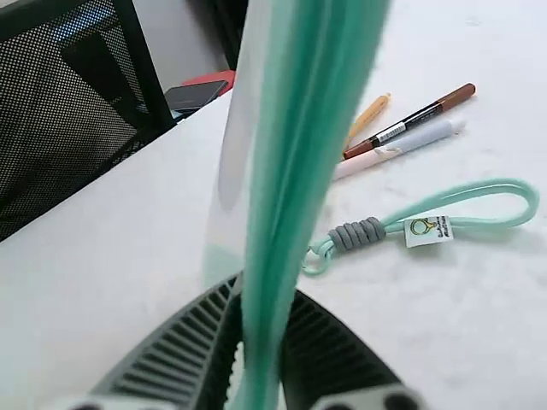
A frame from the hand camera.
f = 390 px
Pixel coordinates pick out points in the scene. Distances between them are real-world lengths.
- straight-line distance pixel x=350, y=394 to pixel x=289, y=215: 4.1 cm
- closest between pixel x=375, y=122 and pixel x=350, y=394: pixel x=350, y=394
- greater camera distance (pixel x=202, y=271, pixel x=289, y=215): pixel x=202, y=271
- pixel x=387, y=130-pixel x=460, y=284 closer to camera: pixel x=460, y=284
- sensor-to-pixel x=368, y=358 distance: 9.2 cm
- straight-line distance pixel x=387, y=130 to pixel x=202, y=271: 21.1 cm
